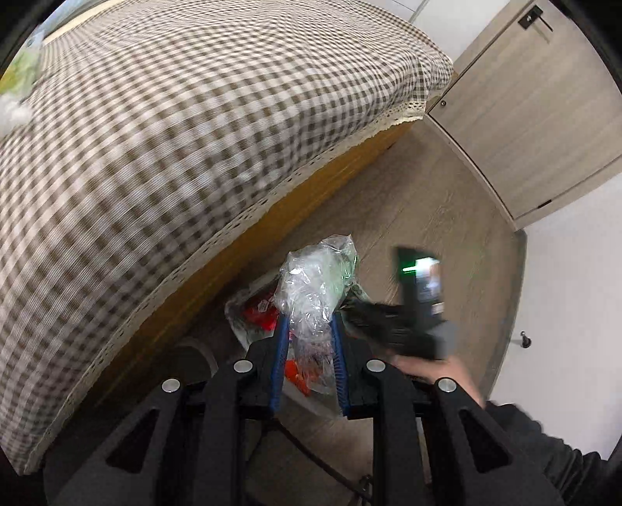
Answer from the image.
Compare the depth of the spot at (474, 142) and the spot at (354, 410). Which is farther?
The spot at (474, 142).
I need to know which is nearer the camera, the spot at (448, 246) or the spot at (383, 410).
The spot at (383, 410).
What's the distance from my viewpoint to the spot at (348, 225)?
70 cm.
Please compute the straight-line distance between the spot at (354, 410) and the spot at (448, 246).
92 cm.
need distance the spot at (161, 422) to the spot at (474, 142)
145 cm.
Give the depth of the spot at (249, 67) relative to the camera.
14 cm.
